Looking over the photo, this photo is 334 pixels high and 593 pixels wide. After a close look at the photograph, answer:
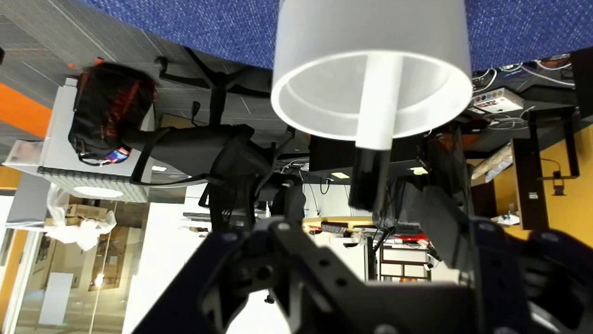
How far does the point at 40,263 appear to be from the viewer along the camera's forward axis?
440.7 cm

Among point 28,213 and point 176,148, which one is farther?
point 28,213

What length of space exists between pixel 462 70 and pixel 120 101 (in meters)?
1.94

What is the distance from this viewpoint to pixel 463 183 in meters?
1.99

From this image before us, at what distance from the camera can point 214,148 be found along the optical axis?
136.7 centimetres

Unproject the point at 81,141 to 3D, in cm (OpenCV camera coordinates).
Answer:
(-112.0, -13.7, 175.0)

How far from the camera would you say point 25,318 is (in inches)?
164.71

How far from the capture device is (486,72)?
163.1 centimetres

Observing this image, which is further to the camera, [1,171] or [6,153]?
[1,171]

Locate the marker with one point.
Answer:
(379,102)

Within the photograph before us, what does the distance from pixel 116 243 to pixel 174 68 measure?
4005 mm

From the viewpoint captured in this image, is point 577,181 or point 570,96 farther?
point 577,181

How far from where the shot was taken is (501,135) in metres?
2.62

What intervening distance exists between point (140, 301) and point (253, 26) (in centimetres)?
521.9

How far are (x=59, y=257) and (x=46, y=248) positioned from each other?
0.20m

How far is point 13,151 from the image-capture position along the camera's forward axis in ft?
10.71

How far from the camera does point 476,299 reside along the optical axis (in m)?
0.08

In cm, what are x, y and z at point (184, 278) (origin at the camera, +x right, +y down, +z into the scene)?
(-3.2, 3.1, 9.6)
